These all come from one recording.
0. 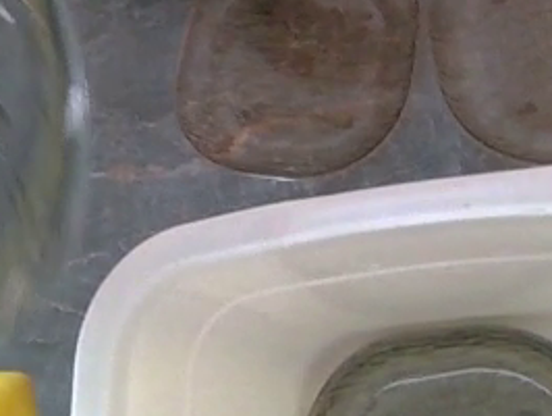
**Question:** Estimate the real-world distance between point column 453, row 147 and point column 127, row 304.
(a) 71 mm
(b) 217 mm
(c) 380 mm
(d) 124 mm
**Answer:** (b) 217 mm

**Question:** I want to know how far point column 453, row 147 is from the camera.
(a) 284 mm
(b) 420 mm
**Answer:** (b) 420 mm

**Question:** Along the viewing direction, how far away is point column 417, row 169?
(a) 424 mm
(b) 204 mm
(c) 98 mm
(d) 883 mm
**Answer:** (a) 424 mm

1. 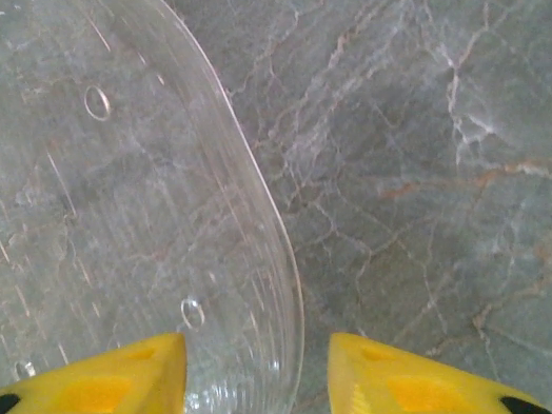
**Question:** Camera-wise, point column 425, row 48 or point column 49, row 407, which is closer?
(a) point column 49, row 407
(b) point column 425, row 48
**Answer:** (a) point column 49, row 407

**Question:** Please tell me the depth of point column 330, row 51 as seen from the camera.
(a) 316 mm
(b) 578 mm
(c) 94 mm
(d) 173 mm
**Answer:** (c) 94 mm

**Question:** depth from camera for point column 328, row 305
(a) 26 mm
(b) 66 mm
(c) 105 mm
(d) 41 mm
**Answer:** (c) 105 mm

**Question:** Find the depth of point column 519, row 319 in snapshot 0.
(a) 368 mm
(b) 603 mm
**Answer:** (a) 368 mm

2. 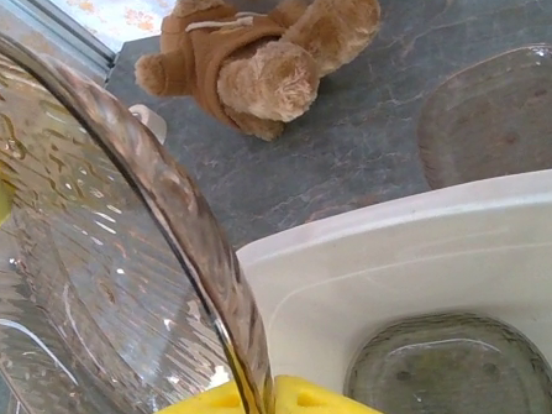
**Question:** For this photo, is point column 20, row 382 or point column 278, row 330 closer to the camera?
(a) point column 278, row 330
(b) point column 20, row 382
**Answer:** (b) point column 20, row 382

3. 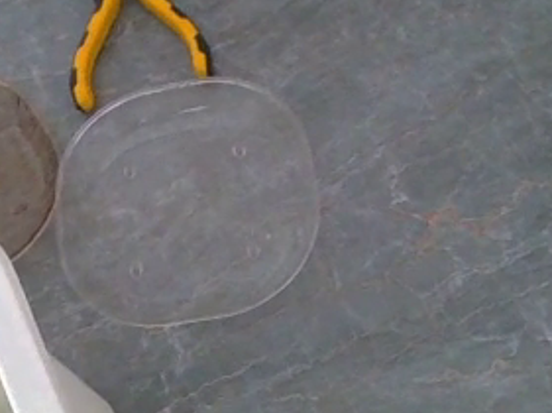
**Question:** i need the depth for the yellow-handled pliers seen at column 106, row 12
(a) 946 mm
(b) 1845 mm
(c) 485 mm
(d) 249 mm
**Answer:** (c) 485 mm

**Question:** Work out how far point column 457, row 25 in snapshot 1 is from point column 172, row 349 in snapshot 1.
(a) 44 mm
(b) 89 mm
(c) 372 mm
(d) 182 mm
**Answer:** (b) 89 mm

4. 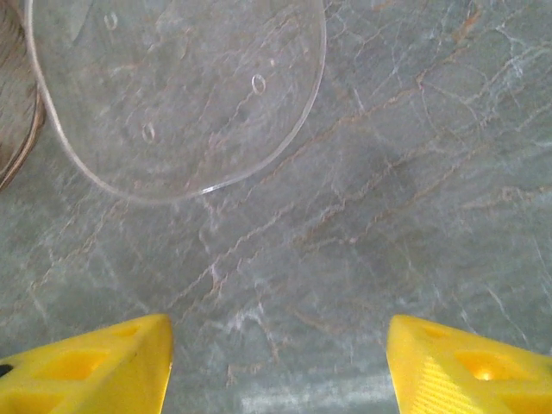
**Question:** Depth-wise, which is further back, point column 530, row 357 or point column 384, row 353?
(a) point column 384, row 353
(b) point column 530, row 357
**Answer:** (a) point column 384, row 353

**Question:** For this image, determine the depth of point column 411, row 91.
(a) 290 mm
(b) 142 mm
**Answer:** (b) 142 mm

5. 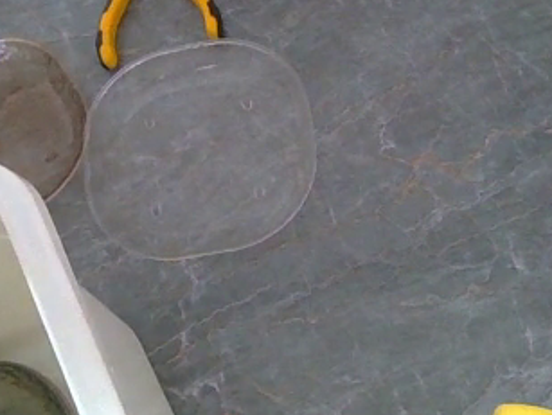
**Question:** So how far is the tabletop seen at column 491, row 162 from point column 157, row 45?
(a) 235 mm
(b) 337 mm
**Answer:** (a) 235 mm

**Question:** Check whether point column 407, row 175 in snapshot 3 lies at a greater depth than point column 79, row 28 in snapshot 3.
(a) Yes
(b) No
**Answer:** (b) No

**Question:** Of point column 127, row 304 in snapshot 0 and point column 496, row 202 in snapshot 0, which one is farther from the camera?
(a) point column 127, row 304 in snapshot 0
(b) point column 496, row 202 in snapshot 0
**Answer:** (a) point column 127, row 304 in snapshot 0

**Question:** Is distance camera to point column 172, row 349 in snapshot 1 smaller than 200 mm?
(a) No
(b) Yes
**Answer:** (b) Yes

